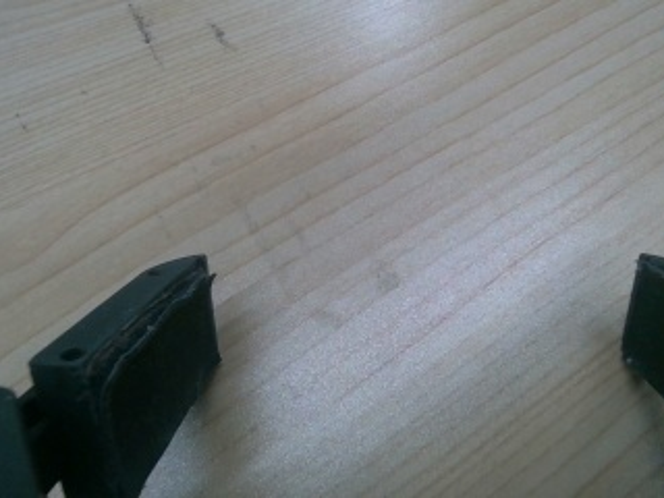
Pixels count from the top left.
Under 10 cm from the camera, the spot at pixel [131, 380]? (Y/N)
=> Y
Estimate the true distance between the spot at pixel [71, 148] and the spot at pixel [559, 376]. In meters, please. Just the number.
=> 0.141
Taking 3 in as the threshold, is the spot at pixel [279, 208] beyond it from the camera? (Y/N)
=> Y
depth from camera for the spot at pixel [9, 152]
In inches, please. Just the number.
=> 5.3
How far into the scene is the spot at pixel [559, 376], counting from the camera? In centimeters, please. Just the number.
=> 9.3
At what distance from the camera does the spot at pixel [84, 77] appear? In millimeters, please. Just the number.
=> 146
